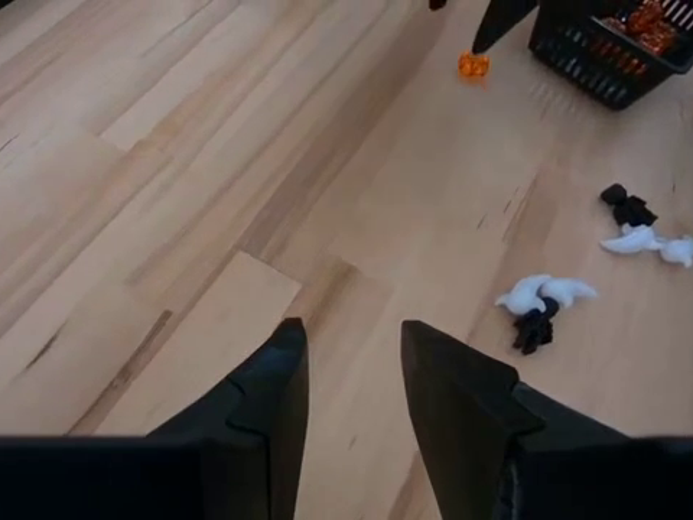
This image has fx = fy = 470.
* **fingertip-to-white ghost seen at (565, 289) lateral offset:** 12.9 cm to the right.
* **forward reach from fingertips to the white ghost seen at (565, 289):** 15.0 cm.
